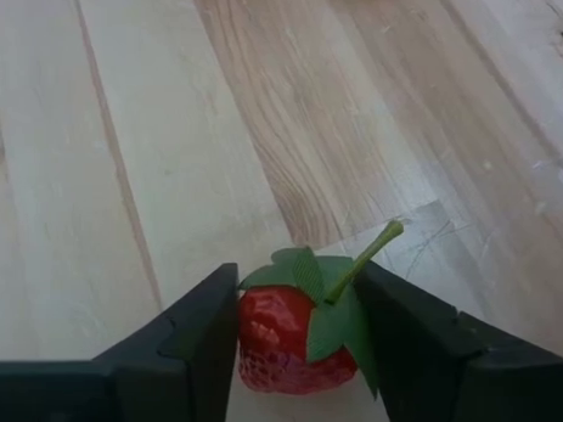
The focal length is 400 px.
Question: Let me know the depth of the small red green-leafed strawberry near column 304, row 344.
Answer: 3.3 inches

